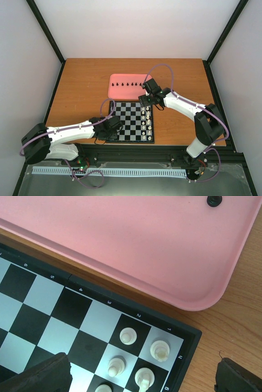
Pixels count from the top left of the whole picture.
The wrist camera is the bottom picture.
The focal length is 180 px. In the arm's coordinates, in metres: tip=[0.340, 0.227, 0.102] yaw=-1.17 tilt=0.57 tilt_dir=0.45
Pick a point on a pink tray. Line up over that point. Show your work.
Pink tray: at (133, 249)
Going straight down, the gripper lands at: (147, 347)
Error right in the picture ≈ -0.016 m
Error up in the picture ≈ 0.102 m
Picture right, in the arm's axes = (cos(yaw), sin(yaw)) = (cos(-1.17), sin(-1.17)) = (0.390, -0.921)
Picture up, in the arm's axes = (-sin(yaw), cos(yaw)) = (0.921, 0.390)
Move = error right * picture right + error up * picture up = -0.016 * (0.390, -0.921) + 0.102 * (0.921, 0.390) = (0.088, 0.055) m
New position = tip + move = (0.340, 0.227) + (0.088, 0.055) = (0.428, 0.282) m
Distance to move = sqrt(0.088^2 + 0.055^2) = 0.104 m
Lined up already (within 0.02 m)? 0.104 >= 0.02, so no
